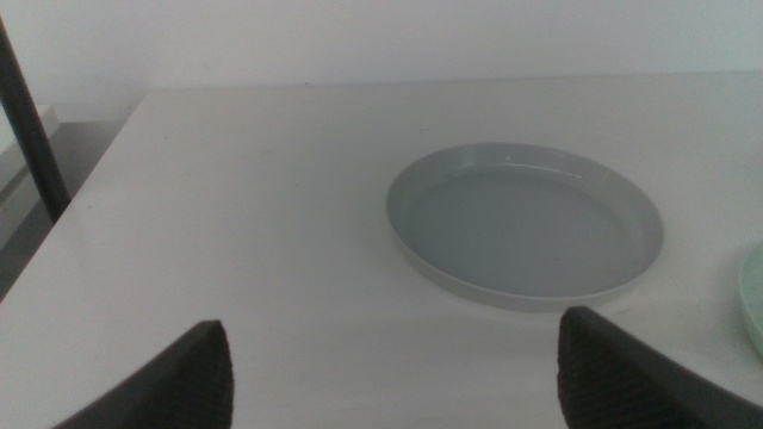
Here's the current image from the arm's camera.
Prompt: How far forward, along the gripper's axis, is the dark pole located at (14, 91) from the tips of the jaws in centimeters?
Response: 27.0 cm

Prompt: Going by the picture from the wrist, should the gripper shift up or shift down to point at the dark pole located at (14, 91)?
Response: up

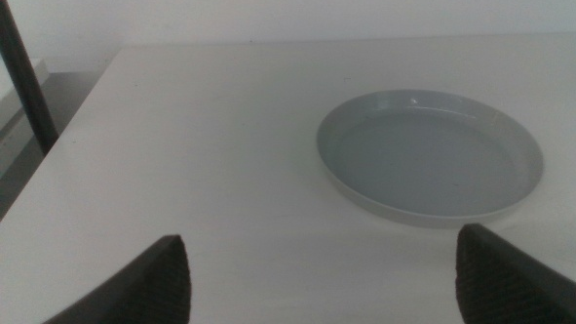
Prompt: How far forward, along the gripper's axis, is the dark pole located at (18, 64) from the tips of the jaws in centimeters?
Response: 27.4 cm

